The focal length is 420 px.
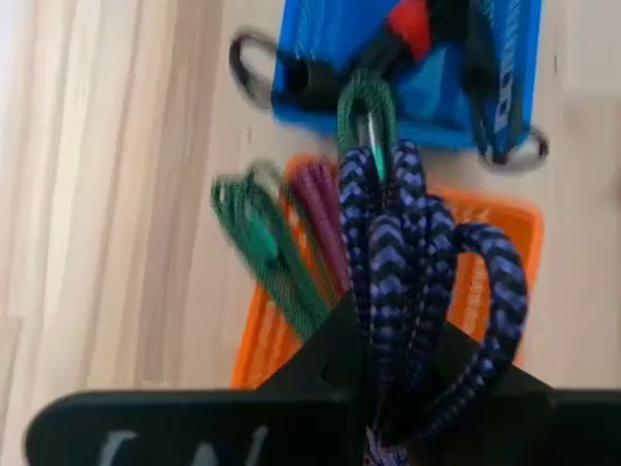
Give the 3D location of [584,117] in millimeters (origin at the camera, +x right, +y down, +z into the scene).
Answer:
(159, -67, 231)

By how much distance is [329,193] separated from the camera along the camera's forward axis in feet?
0.556

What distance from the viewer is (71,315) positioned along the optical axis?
241 mm

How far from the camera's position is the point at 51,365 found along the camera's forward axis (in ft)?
0.784

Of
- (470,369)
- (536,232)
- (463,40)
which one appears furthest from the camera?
(463,40)

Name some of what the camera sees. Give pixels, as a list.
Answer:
- purple-and-black braided cord [413,280]

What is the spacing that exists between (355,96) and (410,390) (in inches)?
5.00

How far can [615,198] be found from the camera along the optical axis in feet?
0.738

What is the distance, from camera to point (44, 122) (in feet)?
0.834

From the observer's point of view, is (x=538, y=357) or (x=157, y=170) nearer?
(x=538, y=357)

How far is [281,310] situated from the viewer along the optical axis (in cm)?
16.8

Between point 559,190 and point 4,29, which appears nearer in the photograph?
point 559,190

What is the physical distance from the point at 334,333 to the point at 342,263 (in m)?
0.090

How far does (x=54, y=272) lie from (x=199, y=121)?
0.387ft

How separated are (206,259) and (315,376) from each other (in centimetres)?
18.6

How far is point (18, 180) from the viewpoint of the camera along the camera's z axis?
9.91 inches

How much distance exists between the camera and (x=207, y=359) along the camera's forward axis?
0.233 metres

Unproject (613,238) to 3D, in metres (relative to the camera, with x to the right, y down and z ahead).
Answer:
(0.171, 0.003, 0.223)
